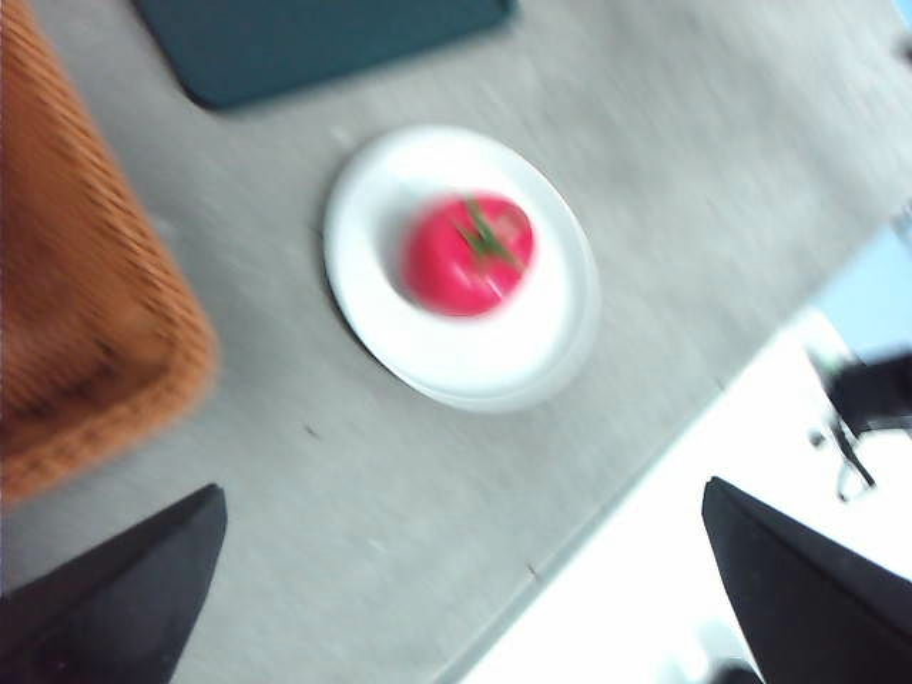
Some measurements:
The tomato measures 7.6 centimeters across.
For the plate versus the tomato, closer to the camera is the tomato.
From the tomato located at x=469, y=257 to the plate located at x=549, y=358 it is 10.5 centimeters.
